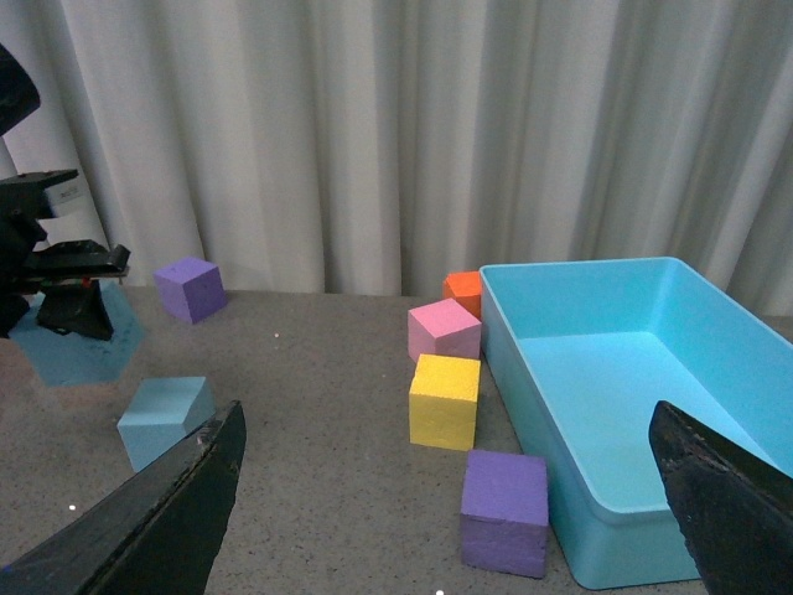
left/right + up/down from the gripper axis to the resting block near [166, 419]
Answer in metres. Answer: Left 0.198 m, down 0.215 m
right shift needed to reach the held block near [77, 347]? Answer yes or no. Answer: No
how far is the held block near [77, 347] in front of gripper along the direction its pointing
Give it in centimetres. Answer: 22.1 cm
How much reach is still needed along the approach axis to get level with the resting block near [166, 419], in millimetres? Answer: 225 mm
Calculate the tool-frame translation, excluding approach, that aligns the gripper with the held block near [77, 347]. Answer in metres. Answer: Left 0.246 m, down 0.140 m
